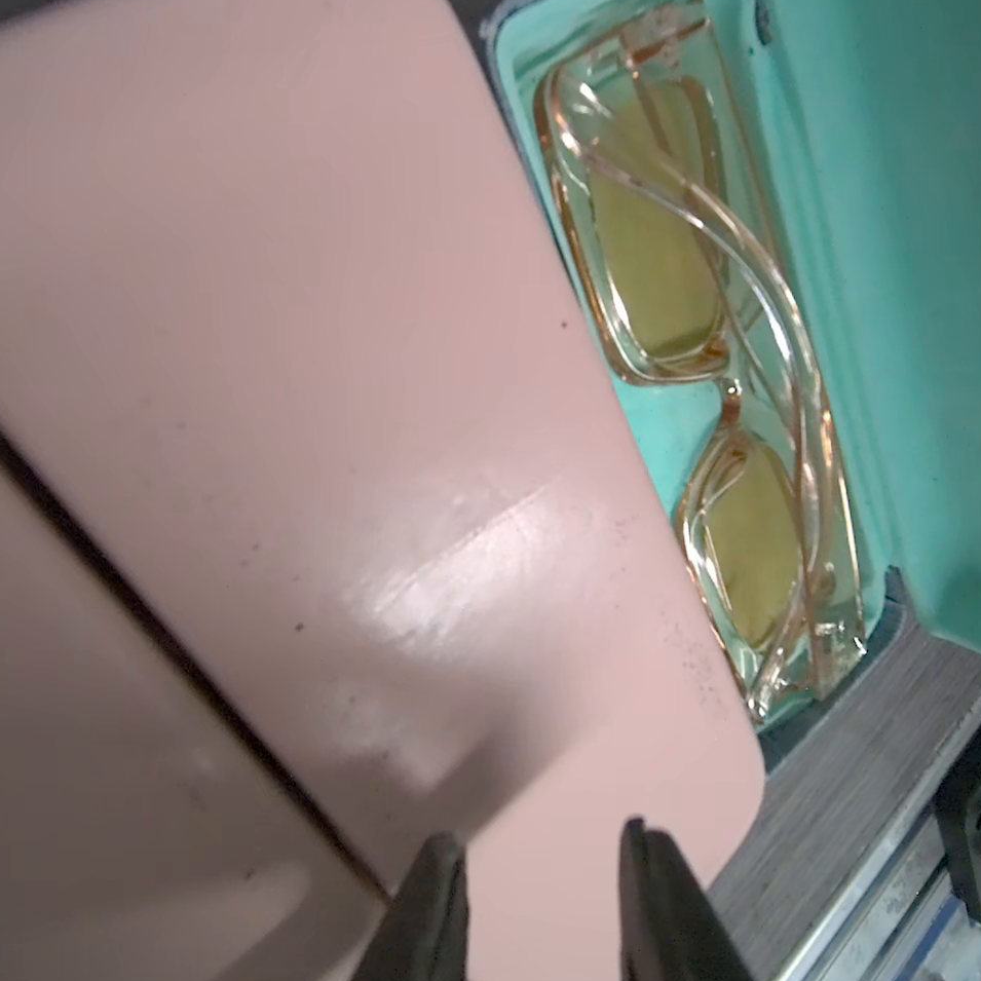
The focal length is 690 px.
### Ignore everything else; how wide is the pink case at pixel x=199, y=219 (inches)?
I'd put it at 2.5 inches.

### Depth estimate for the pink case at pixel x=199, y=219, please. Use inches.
Depth: 2.8 inches.

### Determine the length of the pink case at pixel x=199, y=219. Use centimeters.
Approximately 15.5 centimeters.

